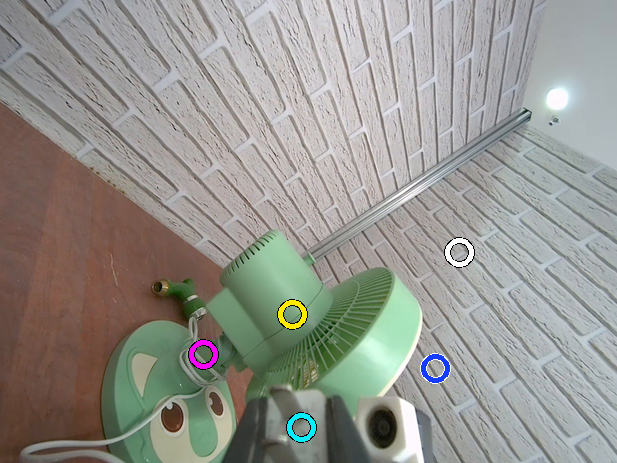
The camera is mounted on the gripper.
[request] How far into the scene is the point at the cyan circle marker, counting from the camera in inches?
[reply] 3.2 inches
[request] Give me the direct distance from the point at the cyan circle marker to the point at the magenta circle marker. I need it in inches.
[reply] 12.4 inches
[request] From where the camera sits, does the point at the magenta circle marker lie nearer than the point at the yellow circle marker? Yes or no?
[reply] No
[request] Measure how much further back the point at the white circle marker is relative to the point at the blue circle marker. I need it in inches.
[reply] 4.3 inches
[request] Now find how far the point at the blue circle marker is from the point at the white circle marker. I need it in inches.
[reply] 11.0 inches
